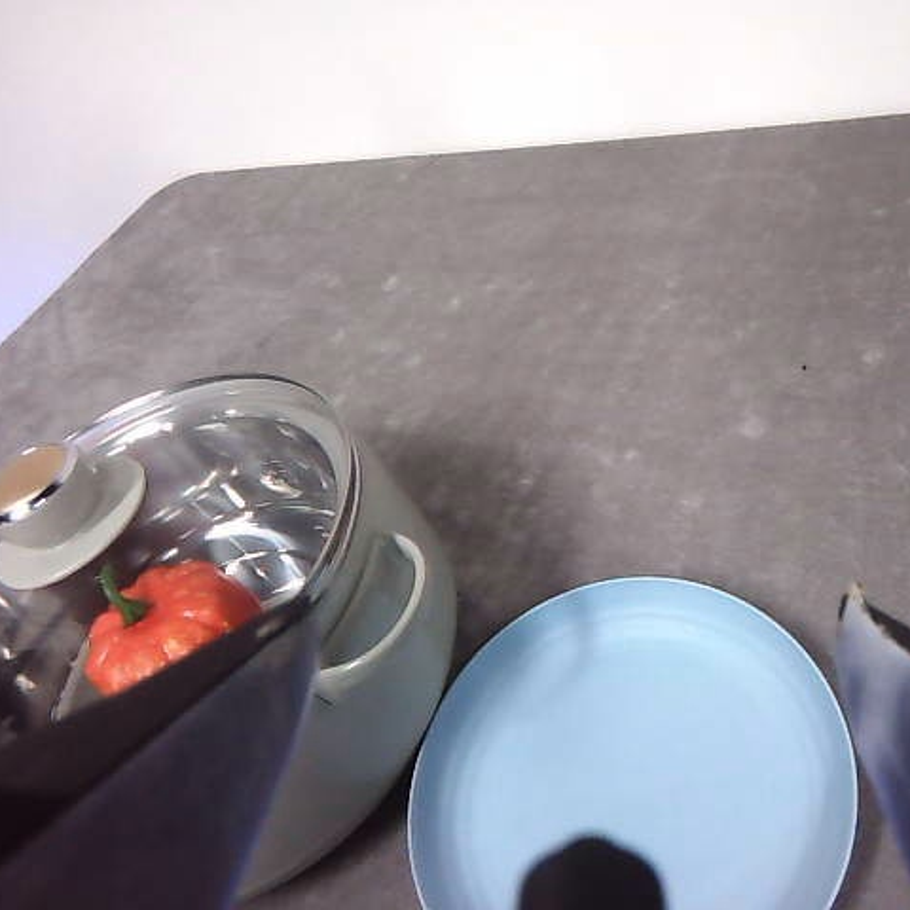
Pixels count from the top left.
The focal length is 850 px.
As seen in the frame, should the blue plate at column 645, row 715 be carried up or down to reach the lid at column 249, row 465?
up

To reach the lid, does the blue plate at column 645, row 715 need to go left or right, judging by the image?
left

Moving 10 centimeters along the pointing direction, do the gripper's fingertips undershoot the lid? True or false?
true

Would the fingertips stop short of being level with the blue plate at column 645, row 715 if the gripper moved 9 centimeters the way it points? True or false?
true

